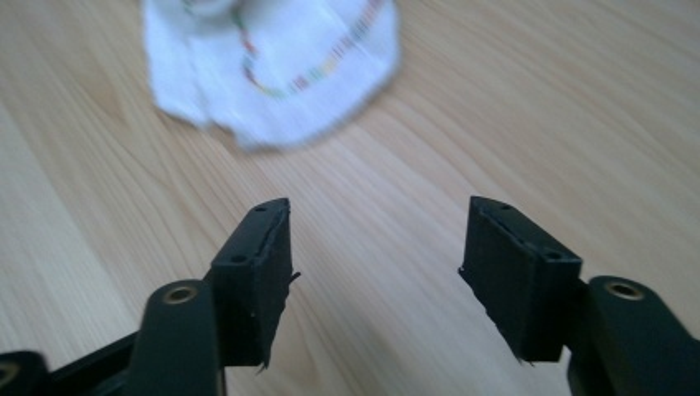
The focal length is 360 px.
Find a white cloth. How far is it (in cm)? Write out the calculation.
Position in the image: (271, 66)
Endpoints: (151, 74), (392, 74)
Apparent size = 392 - 151 = 241 px
Physical size: about 13.6 cm
Depth = focal length * physical size / apparent size = 360 * 13.6 / 241 = 20.3 cm
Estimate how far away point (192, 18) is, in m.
0.21
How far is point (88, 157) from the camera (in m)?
0.17
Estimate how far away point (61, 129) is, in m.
0.17
